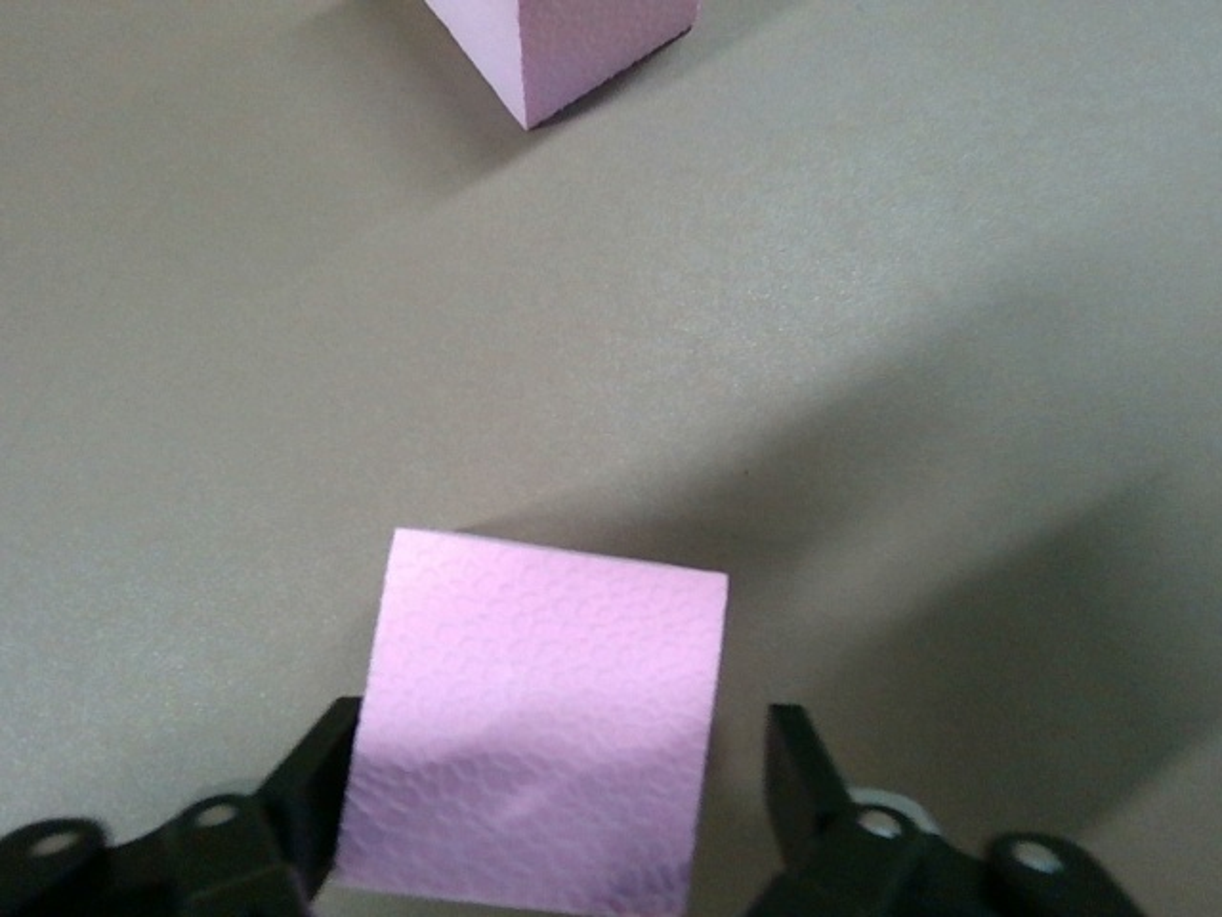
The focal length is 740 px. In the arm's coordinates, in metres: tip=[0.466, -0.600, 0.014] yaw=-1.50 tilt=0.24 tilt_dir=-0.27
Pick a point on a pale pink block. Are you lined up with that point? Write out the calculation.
Pale pink block: at (531, 736)
Where the gripper would land: (570, 746)
Error right in the image ≈ -0.006 m
Error up in the image ≈ 0.012 m
Image right, in the arm's axes = (cos(yaw), sin(yaw)) = (cos(-1.50), sin(-1.50)) = (0.071, -0.997)
Image up, in the arm's axes = (-sin(yaw), cos(yaw)) = (0.997, 0.071)
Move = error right × image right + error up × image up = -0.006 × (0.071, -0.997) + 0.012 × (0.997, 0.071) = (0.012, 0.007) m
Goal = tip + move = (0.466, -0.600) + (0.012, 0.007) = (0.478, -0.593) m
Distance to move = √(0.012² + 0.007²) = 0.014 m
Lined up (within 0.02 m)? 0.014 < 0.02, so yes
